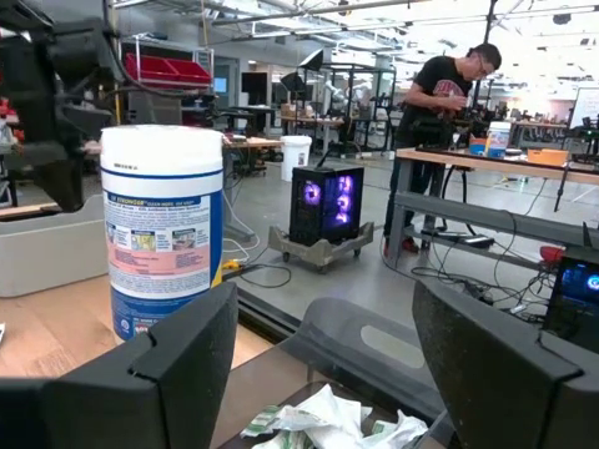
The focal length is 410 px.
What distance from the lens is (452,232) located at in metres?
3.103

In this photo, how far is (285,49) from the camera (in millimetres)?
5344

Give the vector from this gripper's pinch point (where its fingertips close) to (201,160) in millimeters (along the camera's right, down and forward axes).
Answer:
(-92, -75, 241)

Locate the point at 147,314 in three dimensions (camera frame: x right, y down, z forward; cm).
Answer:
(-14.2, 8.5, 37.2)

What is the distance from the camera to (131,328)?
14.95 inches

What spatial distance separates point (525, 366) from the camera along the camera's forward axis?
6.5cm

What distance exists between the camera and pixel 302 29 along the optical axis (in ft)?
17.207

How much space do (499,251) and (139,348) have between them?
3.167 m

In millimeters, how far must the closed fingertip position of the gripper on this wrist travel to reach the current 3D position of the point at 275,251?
3132

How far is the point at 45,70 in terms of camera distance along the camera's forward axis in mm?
468

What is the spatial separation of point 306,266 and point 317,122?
2.584 meters

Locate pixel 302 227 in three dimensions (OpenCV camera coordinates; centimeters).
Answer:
(1.8, 2.3, 287.5)

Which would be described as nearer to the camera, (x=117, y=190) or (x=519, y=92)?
(x=117, y=190)

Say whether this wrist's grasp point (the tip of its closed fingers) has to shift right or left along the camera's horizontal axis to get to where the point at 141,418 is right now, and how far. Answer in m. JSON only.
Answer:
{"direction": "left", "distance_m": 0.027}

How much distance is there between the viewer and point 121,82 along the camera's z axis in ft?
1.597

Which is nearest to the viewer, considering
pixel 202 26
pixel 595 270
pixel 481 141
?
pixel 595 270

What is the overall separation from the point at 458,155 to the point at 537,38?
3.289 m

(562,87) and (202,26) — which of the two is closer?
(562,87)

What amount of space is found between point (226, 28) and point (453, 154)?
4174 millimetres

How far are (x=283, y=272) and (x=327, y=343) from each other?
8.084 ft

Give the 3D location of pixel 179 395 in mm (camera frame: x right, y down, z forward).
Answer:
(-20, 28, 64)

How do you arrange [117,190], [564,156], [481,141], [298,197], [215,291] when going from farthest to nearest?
[298,197] > [481,141] > [564,156] > [117,190] > [215,291]

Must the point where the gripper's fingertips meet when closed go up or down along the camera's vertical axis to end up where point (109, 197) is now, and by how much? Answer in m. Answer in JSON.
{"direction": "up", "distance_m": 0.043}

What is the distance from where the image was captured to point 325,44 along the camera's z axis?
5401 mm

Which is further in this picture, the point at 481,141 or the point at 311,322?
the point at 481,141

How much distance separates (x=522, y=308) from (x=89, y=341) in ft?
8.391

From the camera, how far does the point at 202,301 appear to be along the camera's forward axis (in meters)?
0.089
